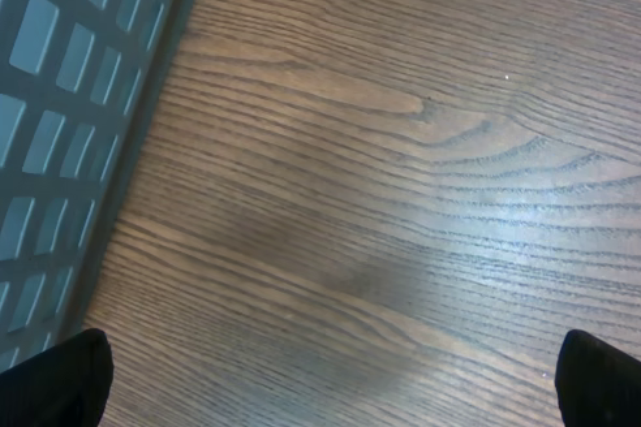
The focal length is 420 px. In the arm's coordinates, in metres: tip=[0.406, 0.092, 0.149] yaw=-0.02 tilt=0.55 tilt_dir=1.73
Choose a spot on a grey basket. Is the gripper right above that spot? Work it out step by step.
Grey basket: pixel (43, 42)
Where the gripper would land: (354, 283)
Gap right in the picture: about -0.106 m
Gap up in the picture: about 0.094 m
Picture right, in the arm's axes = (cos(yaw), sin(yaw)) = (cos(-0.02), sin(-0.02)) = (1.000, -0.020)
Picture up, in the arm's axes = (-sin(yaw), cos(yaw)) = (0.020, 1.000)
Move = gap right * picture right + gap up * picture up = -0.106 * (1.000, -0.020) + 0.094 * (0.020, 1.000) = (-0.104, 0.096) m
Goal = tip + move = (0.406, 0.092) + (-0.104, 0.096) = (0.302, 0.188) m
Length of the move = sqrt((-0.104)^2 + 0.096^2) = 0.142 m
Lined up (within 0.02 m)? 0.142 >= 0.02, so no
